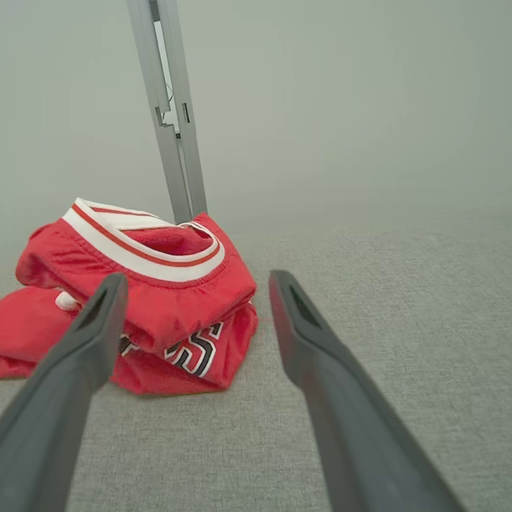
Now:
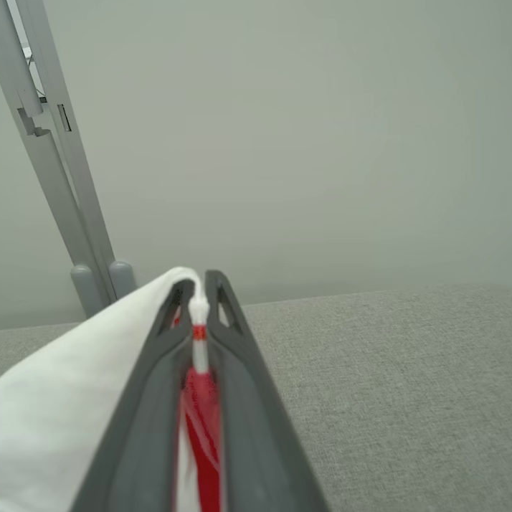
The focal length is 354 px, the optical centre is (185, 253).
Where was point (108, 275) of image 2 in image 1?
hidden
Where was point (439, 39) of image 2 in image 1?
[470, 39]
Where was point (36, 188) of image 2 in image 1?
[159, 167]
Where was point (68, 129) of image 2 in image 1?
[187, 121]
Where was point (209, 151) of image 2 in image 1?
[289, 134]
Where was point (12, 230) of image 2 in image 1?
[136, 201]
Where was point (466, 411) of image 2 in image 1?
[484, 249]
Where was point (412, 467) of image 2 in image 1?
[441, 268]
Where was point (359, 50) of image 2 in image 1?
[405, 51]
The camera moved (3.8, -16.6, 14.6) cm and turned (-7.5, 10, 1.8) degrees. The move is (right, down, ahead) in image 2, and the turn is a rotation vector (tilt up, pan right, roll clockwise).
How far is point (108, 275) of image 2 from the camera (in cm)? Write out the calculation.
Match in image 1: hidden, so can't triangulate
Depth by eye ≈ 62.4 cm
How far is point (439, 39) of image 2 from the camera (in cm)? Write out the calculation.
Match in image 1: (470, 39)
Lens distortion: too large to triangulate
Depth by eye ≈ 40.7 cm
